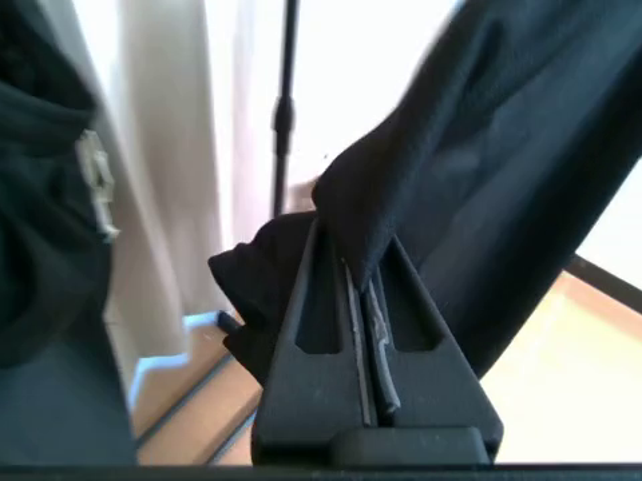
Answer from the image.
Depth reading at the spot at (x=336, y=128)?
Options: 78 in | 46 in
46 in
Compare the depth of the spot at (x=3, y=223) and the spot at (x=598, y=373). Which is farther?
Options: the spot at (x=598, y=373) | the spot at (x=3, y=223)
the spot at (x=598, y=373)
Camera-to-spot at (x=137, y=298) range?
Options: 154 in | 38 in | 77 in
38 in
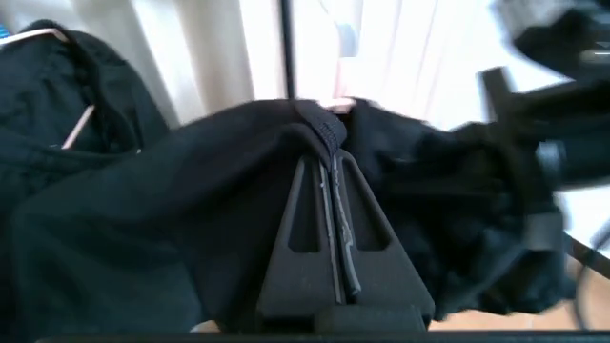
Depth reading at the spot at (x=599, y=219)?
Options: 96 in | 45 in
45 in
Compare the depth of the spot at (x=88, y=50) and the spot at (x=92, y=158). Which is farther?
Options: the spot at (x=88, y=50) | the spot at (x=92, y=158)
the spot at (x=88, y=50)
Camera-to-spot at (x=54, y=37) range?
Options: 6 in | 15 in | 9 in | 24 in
15 in
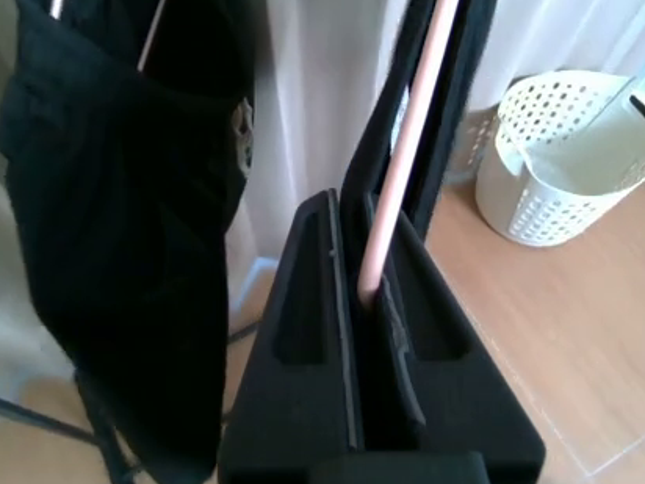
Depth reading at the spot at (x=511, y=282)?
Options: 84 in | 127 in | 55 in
55 in
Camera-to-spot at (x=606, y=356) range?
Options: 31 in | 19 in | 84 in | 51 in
51 in
